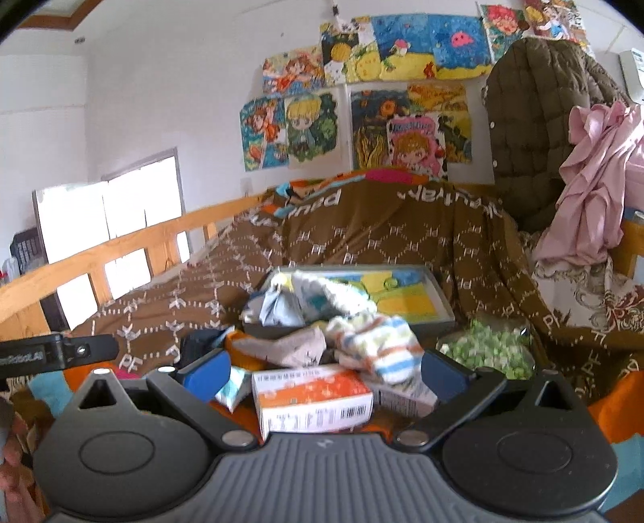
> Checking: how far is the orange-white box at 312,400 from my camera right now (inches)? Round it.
12
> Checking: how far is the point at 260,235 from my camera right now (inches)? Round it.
36
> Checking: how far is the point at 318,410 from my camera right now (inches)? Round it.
12
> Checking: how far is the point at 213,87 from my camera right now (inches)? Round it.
52
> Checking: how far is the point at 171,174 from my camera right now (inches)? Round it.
63
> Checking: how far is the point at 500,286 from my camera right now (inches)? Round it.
20
